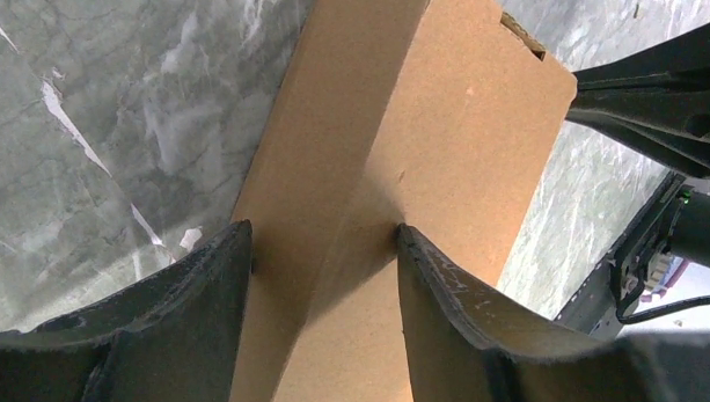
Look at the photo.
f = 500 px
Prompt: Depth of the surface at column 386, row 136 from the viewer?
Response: Roughly 0.126 meters

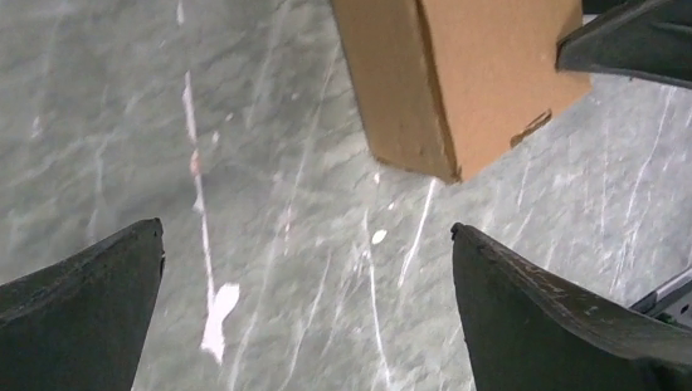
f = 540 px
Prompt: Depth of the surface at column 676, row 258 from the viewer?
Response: Roughly 0.483 meters

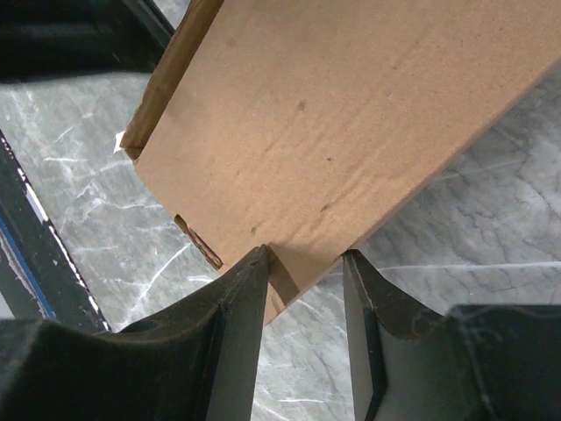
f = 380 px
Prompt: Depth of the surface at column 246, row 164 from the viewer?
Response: Roughly 0.144 meters

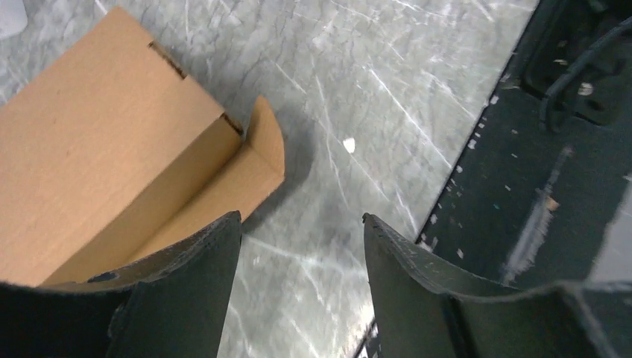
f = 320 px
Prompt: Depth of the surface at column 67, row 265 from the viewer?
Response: Roughly 0.170 meters

